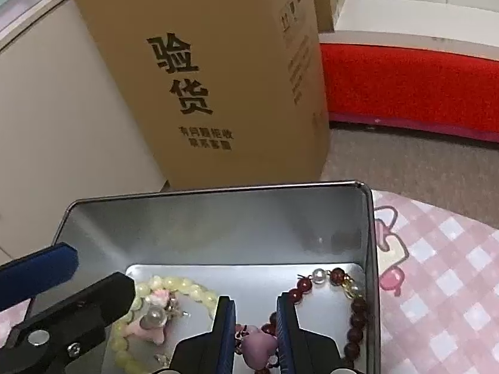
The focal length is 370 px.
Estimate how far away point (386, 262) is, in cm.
19.2
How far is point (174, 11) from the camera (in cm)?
62.9
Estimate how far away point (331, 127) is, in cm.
128.7
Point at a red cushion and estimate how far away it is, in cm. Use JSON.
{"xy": [372, 84], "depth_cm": 102.7}
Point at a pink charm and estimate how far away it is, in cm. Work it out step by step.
Pixel: (260, 345)
Edge pixels: (248, 366), (264, 332)
Apparent size = sqrt((264 - 248)^2 + (366 - 332)^2) = 38 px
True size: about 1.3 cm
Distance from the camera = focal length * true size / apparent size = 370 * 1.3 / 38 = 12.7 cm
